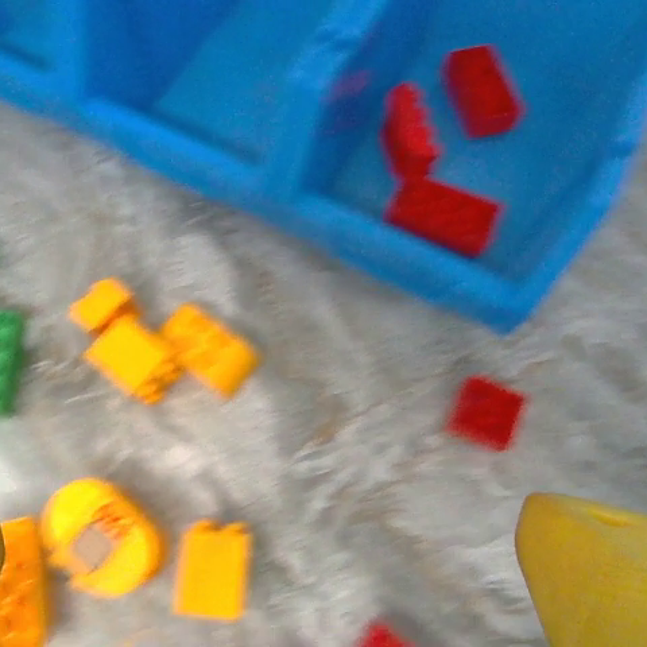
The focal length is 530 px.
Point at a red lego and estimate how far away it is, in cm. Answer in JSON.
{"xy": [437, 212], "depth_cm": 33.0}
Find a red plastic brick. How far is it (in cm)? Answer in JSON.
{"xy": [485, 100], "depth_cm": 36.4}
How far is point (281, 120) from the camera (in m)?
0.28
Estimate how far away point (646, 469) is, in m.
0.29
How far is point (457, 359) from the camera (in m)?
0.32
